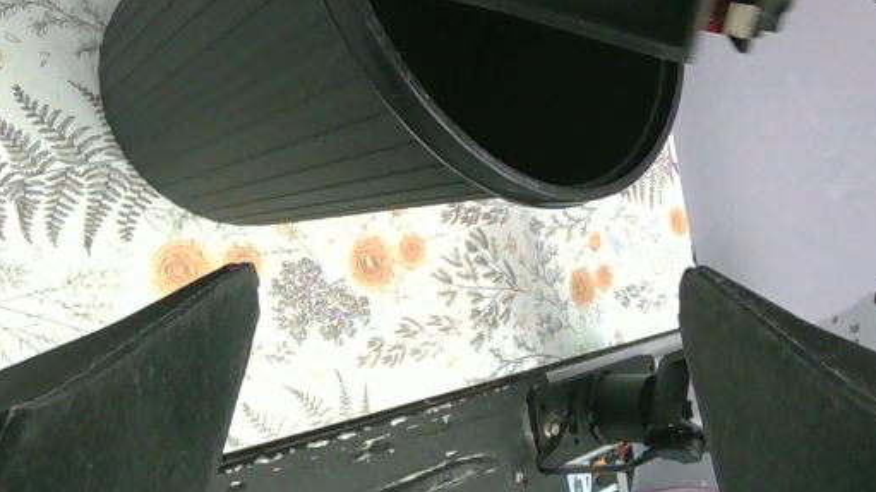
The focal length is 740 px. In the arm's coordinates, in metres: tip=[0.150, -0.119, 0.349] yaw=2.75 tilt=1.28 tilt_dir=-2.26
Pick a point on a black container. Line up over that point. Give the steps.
Black container: pixel (264, 74)
Where the gripper would land: (23, 348)
Gap right in the picture ≈ 0.028 m
Gap up in the picture ≈ 0.105 m
Picture right, in the arm's axes = (cos(yaw), sin(yaw)) = (cos(2.75), sin(2.75)) = (-0.924, 0.382)
Picture up, in the arm's axes = (-sin(yaw), cos(yaw)) = (-0.382, -0.924)
Move = gap right × picture right + gap up × picture up = 0.028 × (-0.924, 0.382) + 0.105 × (-0.382, -0.924) = (-0.066, -0.086) m
Goal = tip + move = (0.150, -0.119) + (-0.066, -0.086) = (0.084, -0.205) m
Distance to move = √((-0.066)² + (-0.086)²) = 0.108 m
Already lined up (within 0.02 m)? 0.108 ≥ 0.02, so no
